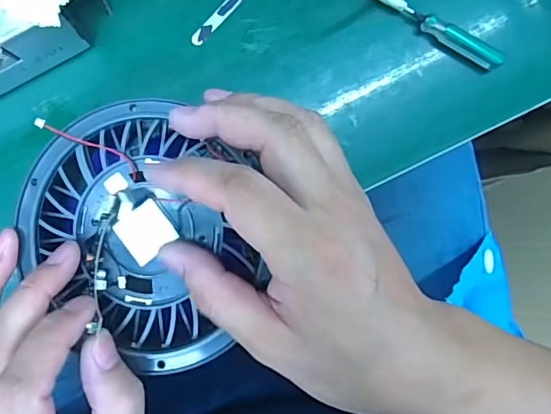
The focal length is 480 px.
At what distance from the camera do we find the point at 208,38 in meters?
0.317

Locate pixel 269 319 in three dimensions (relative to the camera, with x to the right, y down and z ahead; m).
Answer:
(-0.005, 0.048, 0.231)

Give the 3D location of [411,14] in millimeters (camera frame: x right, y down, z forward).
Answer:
(89, -130, 330)

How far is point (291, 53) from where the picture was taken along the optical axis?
0.326 metres

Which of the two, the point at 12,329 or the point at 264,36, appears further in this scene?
the point at 264,36

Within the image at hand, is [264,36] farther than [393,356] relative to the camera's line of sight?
Yes

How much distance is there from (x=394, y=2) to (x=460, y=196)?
207 mm

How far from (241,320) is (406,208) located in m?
0.260

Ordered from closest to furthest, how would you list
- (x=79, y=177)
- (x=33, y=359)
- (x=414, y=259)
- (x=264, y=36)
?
(x=33, y=359)
(x=79, y=177)
(x=264, y=36)
(x=414, y=259)

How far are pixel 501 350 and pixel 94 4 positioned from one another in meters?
0.304

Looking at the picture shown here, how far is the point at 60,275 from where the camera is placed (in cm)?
23.1

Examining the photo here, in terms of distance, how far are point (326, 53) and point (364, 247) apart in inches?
6.31

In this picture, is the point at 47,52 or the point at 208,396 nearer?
the point at 47,52

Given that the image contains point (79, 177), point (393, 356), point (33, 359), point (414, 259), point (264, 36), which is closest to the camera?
point (33, 359)

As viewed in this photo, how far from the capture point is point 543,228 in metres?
0.697

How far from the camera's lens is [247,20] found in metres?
0.322

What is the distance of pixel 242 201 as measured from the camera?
202 millimetres

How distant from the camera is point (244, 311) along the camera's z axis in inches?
9.15

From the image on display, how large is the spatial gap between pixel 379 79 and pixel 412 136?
0.141ft

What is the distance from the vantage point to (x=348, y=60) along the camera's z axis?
33.0 centimetres

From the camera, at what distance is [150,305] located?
0.260 metres

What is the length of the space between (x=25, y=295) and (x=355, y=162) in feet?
0.716

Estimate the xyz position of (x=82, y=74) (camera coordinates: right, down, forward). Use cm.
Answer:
(-13.5, -9.2, 31.1)
